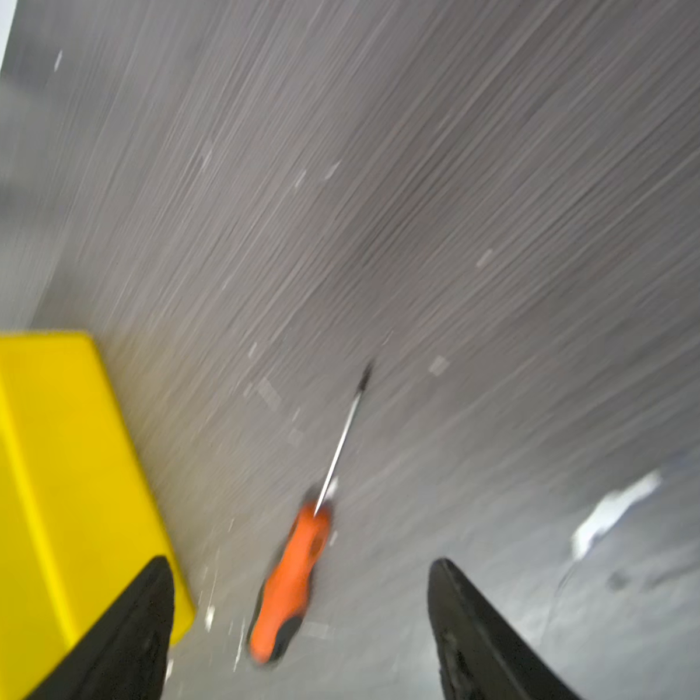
Would a gripper starting at the right edge of the image have less or more risk of hitting the bin @ (37, 455) than one at the left edge?
A: more
B: less
-> B
If a photographer sorted just the white scrap @ (614, 509) and the screwdriver @ (293, 583) into near and far layers, would the screwdriver @ (293, 583) go in the foreground or the background?
A: the foreground
B: the background
-> B
Which direction, right or left, should a viewer glance to move from the white scrap @ (614, 509) over to the screwdriver @ (293, 583) in this picture?
A: right
B: left
-> B
To guide a person at the camera from the white scrap @ (614, 509) to the screwdriver @ (293, 583), do I say go left or right?
A: right
B: left
-> B
